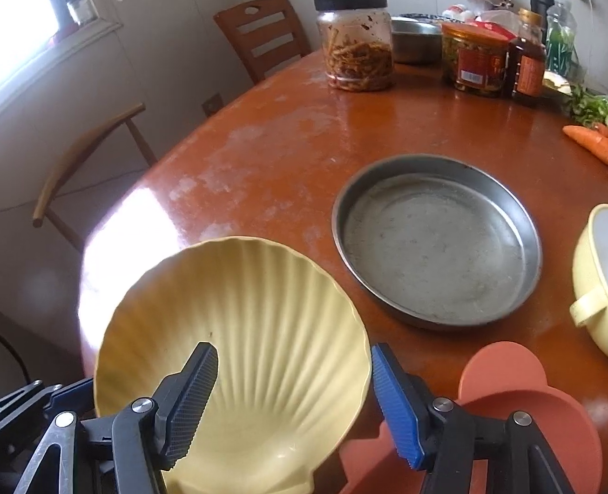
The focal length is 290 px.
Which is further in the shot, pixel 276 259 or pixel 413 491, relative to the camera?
pixel 276 259

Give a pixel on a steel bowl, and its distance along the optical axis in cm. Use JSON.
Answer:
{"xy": [413, 43], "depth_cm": 35.3}

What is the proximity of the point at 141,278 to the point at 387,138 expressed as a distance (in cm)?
24.1

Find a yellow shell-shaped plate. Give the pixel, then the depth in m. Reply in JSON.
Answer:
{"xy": [250, 355], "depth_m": 0.141}

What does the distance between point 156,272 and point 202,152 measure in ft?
0.651

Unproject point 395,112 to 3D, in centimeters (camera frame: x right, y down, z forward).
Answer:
(10.4, -15.4, 29.0)

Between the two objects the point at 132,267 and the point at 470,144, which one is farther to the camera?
the point at 470,144

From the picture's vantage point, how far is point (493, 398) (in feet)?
0.293

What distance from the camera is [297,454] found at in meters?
0.103

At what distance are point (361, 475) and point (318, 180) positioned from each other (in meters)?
0.207

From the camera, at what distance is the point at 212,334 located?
0.496 ft

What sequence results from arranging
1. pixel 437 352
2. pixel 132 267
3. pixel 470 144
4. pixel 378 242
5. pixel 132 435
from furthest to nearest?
1. pixel 470 144
2. pixel 132 267
3. pixel 378 242
4. pixel 437 352
5. pixel 132 435

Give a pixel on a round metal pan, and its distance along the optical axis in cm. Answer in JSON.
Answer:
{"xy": [436, 238], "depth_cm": 17.8}

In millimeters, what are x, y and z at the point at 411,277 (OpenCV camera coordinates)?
(65, 18, 165)

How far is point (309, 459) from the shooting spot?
9.5 centimetres

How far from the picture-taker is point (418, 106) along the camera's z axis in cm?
29.5

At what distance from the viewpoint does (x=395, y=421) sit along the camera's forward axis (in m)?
0.079

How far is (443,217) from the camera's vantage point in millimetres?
187

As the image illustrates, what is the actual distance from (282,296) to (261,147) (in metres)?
0.191

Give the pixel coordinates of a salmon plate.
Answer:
(561,435)

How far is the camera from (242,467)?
0.106 metres
